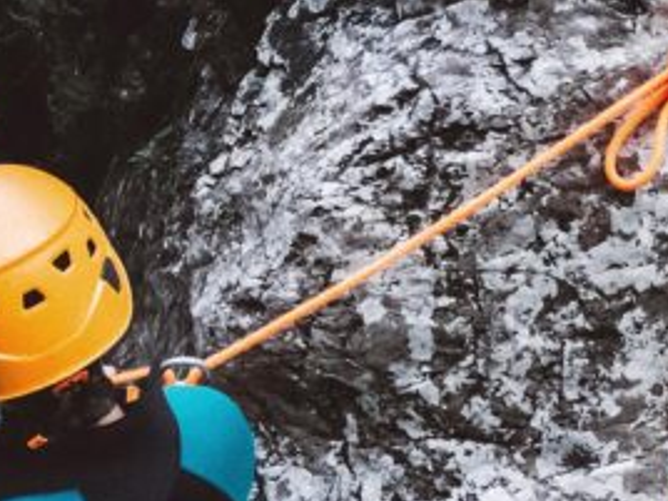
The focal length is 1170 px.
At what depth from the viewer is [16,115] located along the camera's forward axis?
6.66 m

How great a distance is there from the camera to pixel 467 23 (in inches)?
126

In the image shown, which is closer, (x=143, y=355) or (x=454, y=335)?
(x=454, y=335)

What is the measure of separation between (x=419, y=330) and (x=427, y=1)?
933 millimetres

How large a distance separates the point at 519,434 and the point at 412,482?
0.95 ft

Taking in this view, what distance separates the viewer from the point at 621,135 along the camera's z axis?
2.88 metres

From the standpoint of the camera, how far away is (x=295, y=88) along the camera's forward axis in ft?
11.3

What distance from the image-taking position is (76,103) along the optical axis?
5026 mm

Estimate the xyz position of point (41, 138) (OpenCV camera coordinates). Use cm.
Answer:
(-166, -64, 648)

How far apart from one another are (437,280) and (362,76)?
2.06ft

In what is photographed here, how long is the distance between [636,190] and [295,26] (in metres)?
1.14

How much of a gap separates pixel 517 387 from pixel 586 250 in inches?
14.7

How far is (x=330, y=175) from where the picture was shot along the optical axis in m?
3.15

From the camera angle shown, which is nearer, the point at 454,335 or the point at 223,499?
the point at 223,499

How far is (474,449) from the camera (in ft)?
9.92

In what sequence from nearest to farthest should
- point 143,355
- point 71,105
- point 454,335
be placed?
point 454,335, point 143,355, point 71,105

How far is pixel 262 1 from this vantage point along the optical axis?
3.72m

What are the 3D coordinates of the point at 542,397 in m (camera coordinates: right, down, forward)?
(0.50, 0.36, 2.99)

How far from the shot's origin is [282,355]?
123 inches

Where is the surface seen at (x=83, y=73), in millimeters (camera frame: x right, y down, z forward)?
(-1073, -765, 4932)

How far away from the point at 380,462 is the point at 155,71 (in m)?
1.89

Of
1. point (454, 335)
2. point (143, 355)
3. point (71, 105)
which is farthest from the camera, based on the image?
point (71, 105)

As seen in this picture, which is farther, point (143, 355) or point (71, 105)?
point (71, 105)
